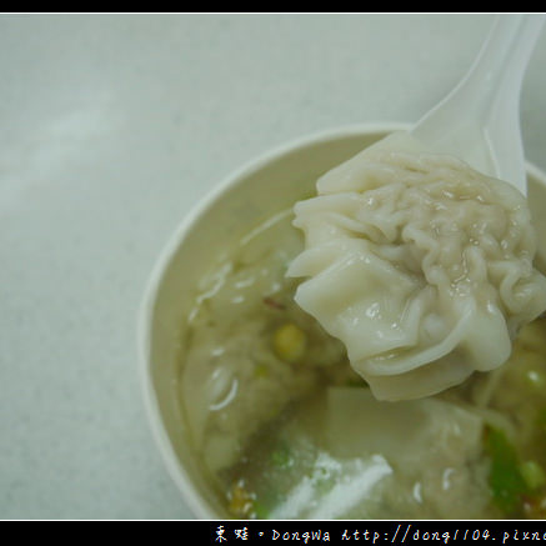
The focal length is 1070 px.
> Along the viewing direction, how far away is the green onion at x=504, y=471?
0.293 m.
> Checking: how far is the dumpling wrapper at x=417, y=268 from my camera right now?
0.249 m.
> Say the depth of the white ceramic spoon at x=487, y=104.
0.280 m.
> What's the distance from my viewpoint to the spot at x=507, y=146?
0.274 m.
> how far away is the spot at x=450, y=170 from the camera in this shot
0.253 m.
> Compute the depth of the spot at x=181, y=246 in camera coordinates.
0.280 m.
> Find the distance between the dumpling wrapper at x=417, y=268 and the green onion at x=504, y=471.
0.076 m.
